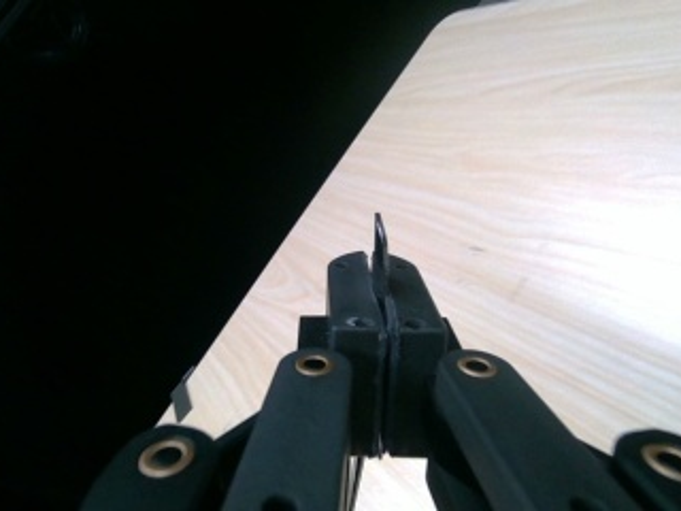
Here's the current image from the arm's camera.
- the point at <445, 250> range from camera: 0.35 m.
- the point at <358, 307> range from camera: 0.09 m.
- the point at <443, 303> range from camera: 0.32 m.
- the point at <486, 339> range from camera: 0.29 m.
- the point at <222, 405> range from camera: 0.42 m.
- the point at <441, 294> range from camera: 0.33 m.
